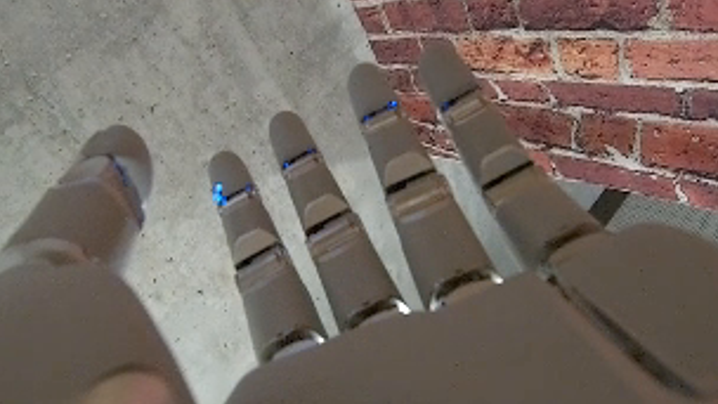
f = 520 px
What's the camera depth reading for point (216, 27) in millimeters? 908
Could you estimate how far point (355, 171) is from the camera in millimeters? 1149
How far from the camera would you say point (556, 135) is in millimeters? 874
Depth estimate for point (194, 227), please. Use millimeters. 944
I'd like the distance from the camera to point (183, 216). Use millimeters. 927
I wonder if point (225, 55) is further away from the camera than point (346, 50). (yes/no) no
